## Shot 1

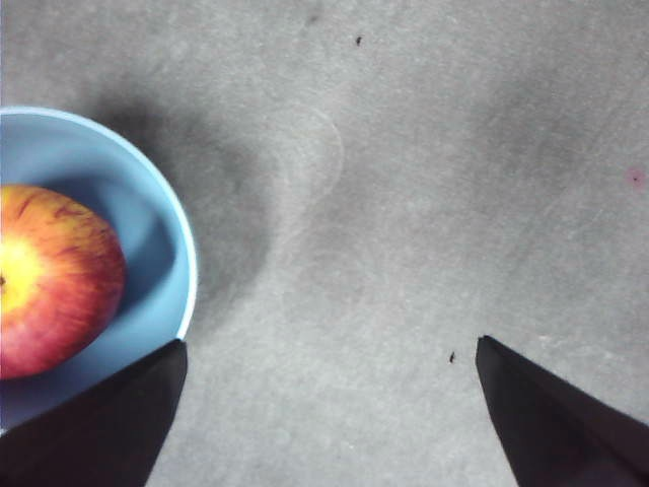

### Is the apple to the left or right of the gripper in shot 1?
Left.

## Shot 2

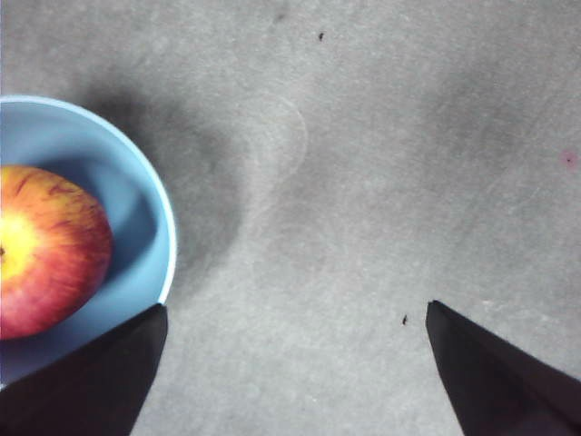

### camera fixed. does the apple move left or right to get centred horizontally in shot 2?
Right.

